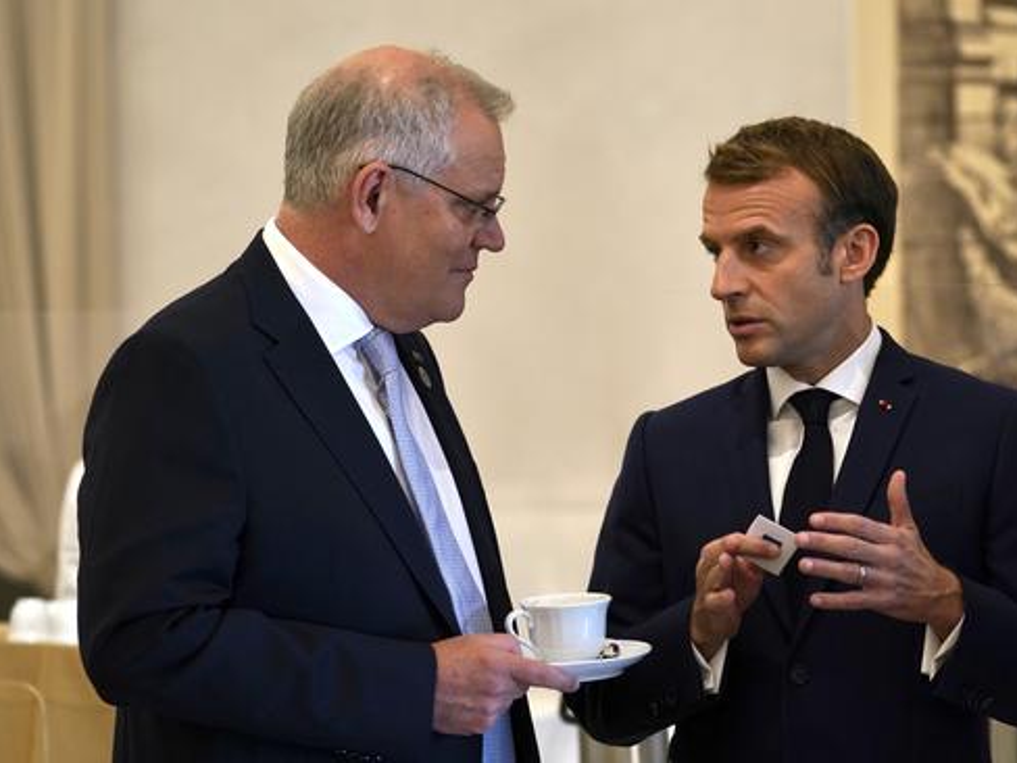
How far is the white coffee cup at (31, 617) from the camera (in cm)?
797.7
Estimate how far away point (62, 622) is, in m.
7.926
